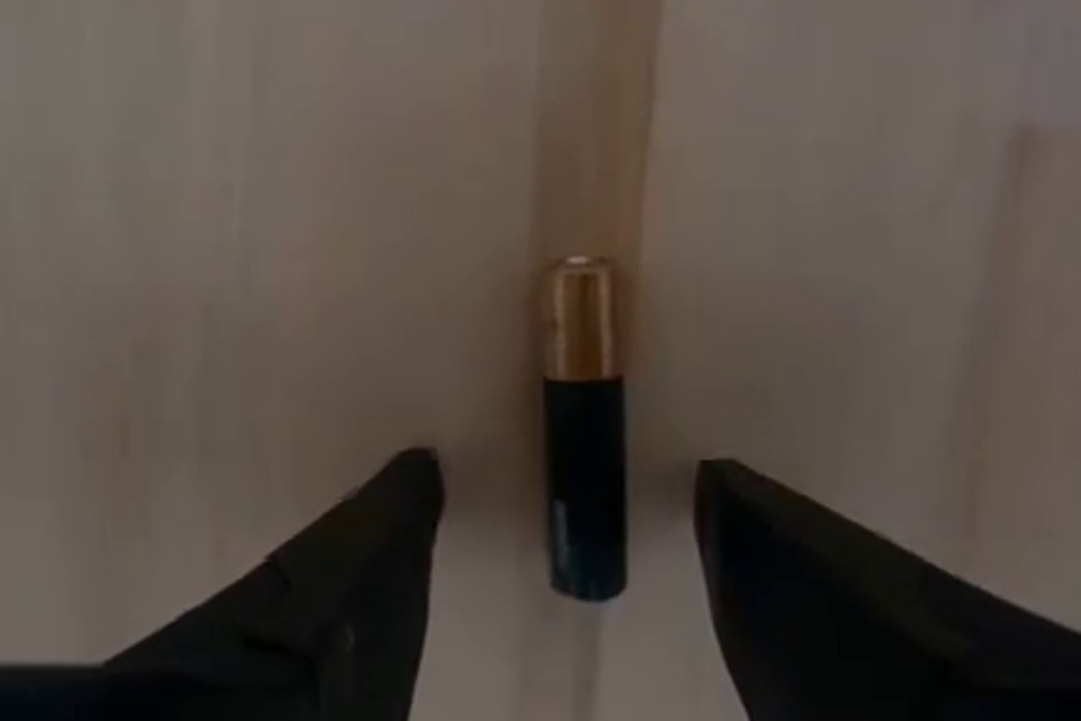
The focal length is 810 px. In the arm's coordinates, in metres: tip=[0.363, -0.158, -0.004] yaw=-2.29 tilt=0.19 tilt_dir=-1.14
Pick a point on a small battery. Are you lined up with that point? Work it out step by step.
Small battery: at (587, 423)
Going straight down, the gripper lands at: (557, 499)
Gap right in the image ≈ 0.002 m
Gap up in the image ≈ 0.013 m
Image right, in the arm's axes = (cos(yaw), sin(yaw)) = (cos(-2.29), sin(-2.29)) = (-0.659, -0.752)
Image up, in the arm's axes = (-sin(yaw), cos(yaw)) = (0.752, -0.659)
Move = gap right · image right + gap up · image up = 0.002 · (-0.659, -0.752) + 0.013 · (0.752, -0.659) = (0.008, -0.010) m
New position = tip + move = (0.363, -0.158) + (0.008, -0.010) = (0.371, -0.168) m
Distance to move = √(0.008² + (-0.010)²) = 0.013 m
Lined up (within 0.02 m)? 0.013 < 0.02, so yes
